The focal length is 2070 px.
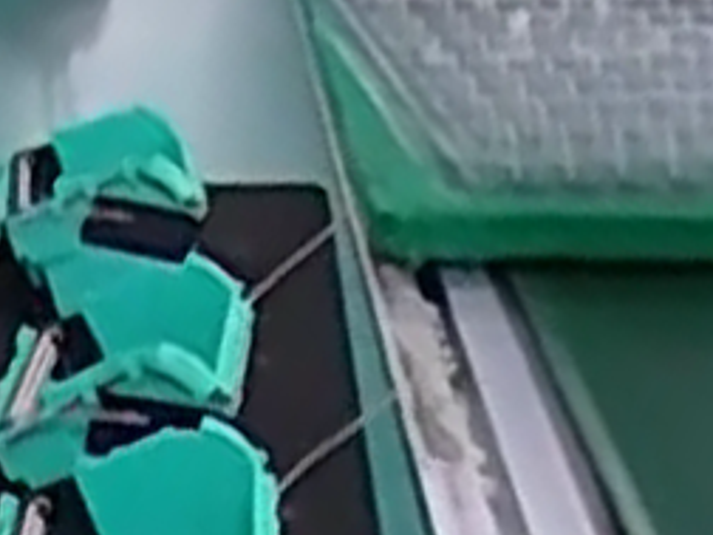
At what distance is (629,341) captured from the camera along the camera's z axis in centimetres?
70.4

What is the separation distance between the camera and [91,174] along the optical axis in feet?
1.96

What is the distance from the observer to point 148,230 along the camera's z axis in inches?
23.81

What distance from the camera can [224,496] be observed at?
0.46m

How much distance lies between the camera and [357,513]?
0.53 metres

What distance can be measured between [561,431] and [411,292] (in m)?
0.10

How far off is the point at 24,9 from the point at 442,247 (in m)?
0.36

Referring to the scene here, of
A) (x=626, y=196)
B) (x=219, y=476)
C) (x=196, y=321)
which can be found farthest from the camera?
(x=626, y=196)

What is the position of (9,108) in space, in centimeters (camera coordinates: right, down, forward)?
(-15.8, -7.3, 93.6)

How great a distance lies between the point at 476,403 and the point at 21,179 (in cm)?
16.2

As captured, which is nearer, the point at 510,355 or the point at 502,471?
the point at 502,471

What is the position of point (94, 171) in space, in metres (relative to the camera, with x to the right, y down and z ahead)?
(-0.077, -0.029, 0.609)

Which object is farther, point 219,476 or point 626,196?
point 626,196

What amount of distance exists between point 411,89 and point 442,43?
2.7 centimetres

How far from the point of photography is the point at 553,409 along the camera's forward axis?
2.011 feet

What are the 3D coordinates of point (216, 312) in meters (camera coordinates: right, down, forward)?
(-0.035, 0.011, 0.525)

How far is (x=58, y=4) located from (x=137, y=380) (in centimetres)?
55.2

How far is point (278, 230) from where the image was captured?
30.10 inches

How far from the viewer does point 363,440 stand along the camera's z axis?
22.29 inches

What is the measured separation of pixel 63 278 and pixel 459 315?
0.465ft

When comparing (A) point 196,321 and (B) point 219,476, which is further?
(A) point 196,321

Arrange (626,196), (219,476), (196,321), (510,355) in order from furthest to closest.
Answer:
(626,196)
(510,355)
(196,321)
(219,476)

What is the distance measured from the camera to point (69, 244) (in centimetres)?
60.6
